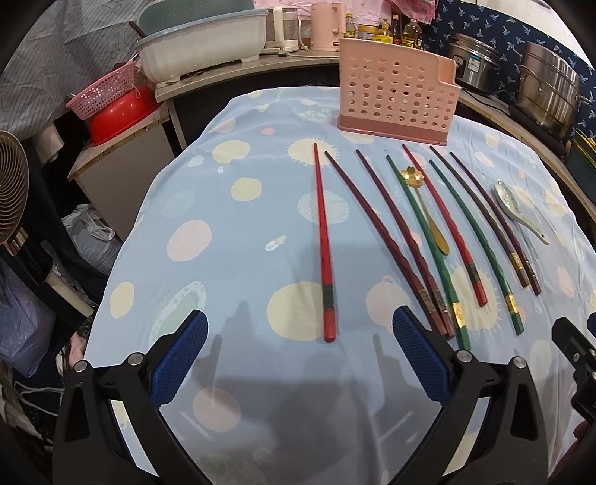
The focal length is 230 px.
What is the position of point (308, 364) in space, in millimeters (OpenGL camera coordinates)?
(6, -77, -131)

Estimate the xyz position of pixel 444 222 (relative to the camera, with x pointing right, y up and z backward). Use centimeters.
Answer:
(14.8, 2.0, -19.9)

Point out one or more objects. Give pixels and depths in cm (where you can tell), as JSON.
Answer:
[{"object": "white tub", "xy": [201, 40]}, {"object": "blue spotted tablecloth", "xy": [231, 231], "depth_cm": 19.9}, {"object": "gold spoon", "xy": [428, 212], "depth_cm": 20.8}, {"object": "fan", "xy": [11, 186]}, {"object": "pink perforated utensil holder", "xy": [396, 93], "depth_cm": 25.0}, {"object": "pink basket", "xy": [111, 100]}]

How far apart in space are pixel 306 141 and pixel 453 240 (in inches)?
8.72

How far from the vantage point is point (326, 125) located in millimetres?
323

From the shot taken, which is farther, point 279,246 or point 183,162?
point 183,162

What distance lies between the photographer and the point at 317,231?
0.649 ft

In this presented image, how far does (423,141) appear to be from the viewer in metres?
0.295

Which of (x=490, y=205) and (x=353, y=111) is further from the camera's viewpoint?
(x=353, y=111)

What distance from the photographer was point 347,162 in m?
0.260

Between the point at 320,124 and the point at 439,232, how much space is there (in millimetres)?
246

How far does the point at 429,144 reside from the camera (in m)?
0.296

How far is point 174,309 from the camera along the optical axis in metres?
0.152

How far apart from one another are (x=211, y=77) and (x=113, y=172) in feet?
1.278

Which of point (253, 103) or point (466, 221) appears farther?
point (253, 103)

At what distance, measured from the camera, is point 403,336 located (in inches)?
3.90

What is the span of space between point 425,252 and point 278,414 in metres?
0.171

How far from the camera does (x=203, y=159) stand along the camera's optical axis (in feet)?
0.908
